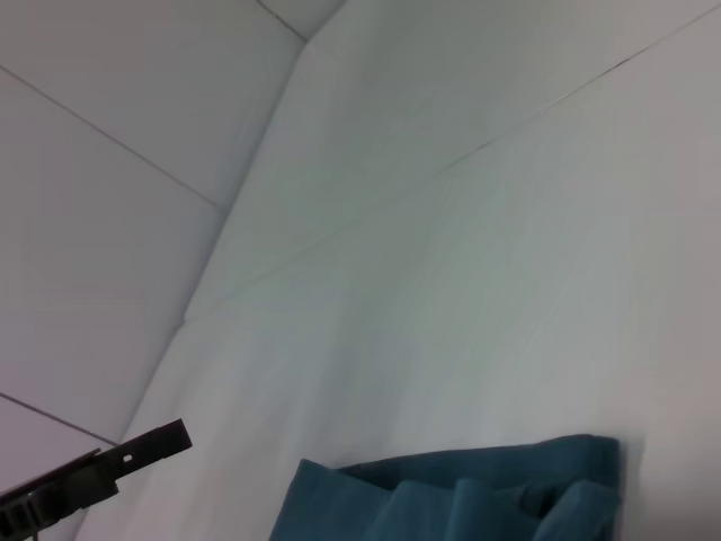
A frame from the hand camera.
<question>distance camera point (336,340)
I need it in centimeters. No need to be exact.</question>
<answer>54 centimeters</answer>
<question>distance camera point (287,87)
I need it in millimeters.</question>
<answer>1160 millimeters</answer>
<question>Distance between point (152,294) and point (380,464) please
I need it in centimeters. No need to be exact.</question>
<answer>65 centimeters</answer>
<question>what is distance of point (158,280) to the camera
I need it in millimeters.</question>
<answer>968 millimeters</answer>
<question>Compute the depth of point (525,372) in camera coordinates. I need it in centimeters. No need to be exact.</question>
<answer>35 centimeters</answer>
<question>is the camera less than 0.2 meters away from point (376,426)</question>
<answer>no</answer>
